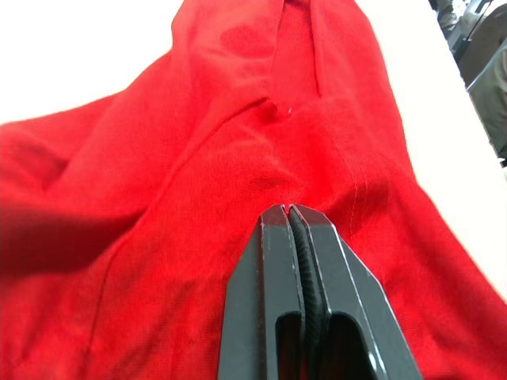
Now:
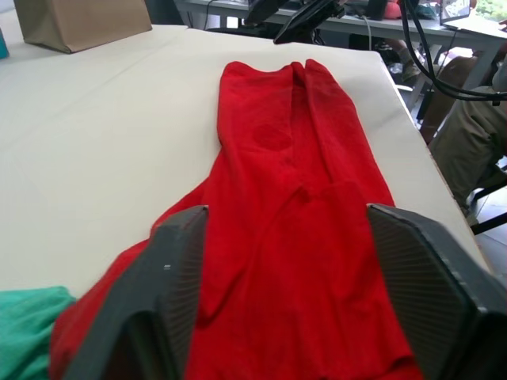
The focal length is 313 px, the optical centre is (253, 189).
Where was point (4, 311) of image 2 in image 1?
out of view
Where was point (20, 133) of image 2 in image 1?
out of view
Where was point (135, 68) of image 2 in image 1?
out of view
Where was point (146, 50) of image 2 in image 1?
out of view
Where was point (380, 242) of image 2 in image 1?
on the gripper
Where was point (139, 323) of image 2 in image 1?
on the gripper
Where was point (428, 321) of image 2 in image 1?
on the gripper
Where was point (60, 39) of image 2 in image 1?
out of view
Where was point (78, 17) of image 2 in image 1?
out of view
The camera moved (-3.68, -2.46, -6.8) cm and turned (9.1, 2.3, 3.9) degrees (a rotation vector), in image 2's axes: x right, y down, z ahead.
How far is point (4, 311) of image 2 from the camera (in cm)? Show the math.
In image 1: out of view, so can't triangulate
Depth ≈ 14.6 cm
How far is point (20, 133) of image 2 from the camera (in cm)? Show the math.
In image 1: out of view, so can't triangulate
Depth ≈ 29.9 cm
